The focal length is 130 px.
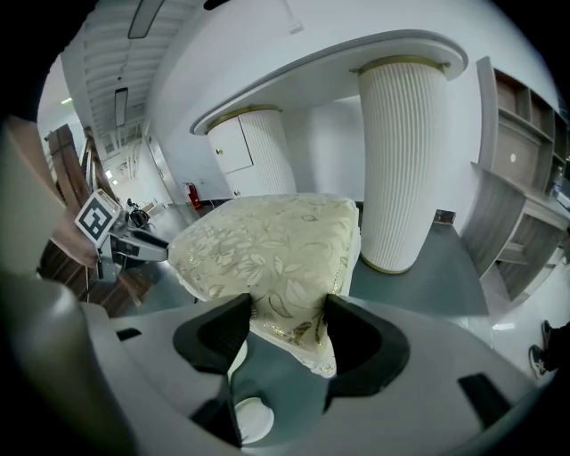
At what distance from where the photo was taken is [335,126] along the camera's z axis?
721mm

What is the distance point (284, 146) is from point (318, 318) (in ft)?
2.46

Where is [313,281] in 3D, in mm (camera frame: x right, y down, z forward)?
(24, 48, 111)

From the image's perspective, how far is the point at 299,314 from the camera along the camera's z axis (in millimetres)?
103

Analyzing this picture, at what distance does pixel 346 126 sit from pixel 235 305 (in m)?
1.00

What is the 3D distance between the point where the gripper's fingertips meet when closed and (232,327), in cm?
4.6

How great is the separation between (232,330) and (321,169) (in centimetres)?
104.2

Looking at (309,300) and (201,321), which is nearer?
(201,321)

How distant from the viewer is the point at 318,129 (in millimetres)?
777

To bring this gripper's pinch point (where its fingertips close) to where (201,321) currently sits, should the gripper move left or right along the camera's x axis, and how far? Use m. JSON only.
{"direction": "left", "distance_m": 0.040}

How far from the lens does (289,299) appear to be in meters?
0.11

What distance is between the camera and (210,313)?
2.68 inches

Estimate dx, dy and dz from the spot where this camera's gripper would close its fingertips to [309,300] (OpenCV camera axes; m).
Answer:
(0.027, 0.010, -0.002)

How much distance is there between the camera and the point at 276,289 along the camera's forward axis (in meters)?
0.11

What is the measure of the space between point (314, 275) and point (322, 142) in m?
0.96

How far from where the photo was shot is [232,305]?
0.277 ft

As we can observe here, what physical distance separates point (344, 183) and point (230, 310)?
3.414ft

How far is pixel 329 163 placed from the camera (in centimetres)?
88.7

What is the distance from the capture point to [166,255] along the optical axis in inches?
8.01

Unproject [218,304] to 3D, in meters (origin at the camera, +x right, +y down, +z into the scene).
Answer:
(-0.048, 0.056, 0.083)

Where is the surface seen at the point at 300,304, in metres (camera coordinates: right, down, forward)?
(0.012, 0.066, 0.105)

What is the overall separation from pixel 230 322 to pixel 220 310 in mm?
12
